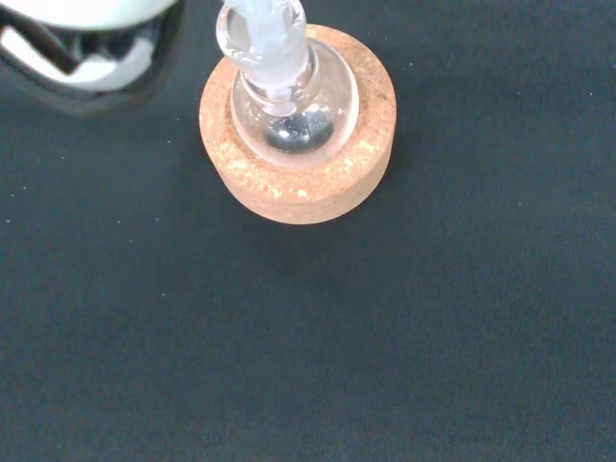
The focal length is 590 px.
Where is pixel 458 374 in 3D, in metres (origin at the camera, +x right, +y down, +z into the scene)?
(0.057, 0.055, 0.228)

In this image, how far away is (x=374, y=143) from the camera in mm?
230

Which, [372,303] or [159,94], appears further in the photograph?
[159,94]

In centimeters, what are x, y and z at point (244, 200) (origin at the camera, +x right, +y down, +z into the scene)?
(-2.8, -1.3, 24.6)

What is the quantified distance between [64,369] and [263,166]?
0.373 ft

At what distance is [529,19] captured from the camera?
273 millimetres

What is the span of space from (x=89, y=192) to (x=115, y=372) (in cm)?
7.9

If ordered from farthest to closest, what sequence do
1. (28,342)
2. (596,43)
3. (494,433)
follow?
(596,43)
(28,342)
(494,433)

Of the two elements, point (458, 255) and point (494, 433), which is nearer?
point (494, 433)

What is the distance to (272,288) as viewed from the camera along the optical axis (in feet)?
0.795

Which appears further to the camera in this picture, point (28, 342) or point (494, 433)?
point (28, 342)

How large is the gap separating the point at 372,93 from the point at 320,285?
8.0 cm

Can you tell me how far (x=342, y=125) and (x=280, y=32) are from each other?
0.058 m

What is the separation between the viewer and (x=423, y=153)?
0.841ft

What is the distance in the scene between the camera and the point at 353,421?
0.739 ft

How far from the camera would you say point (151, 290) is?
0.245 m

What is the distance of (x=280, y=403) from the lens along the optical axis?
22.9 cm

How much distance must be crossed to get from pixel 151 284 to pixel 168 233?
2.3cm

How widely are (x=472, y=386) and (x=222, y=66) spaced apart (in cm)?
16.1

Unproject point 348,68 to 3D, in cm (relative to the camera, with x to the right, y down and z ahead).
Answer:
(1.5, -6.4, 23.0)

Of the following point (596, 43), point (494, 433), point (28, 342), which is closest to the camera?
point (494, 433)

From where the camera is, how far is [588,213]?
0.244m

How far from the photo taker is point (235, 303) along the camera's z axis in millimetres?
241
